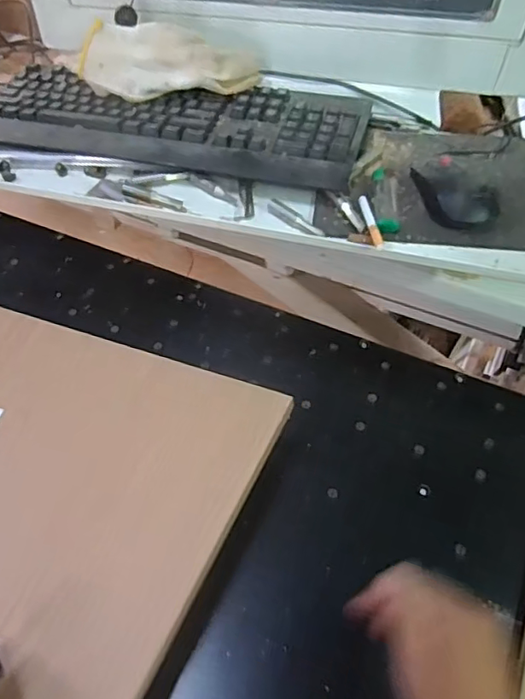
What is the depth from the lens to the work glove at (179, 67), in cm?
63.9
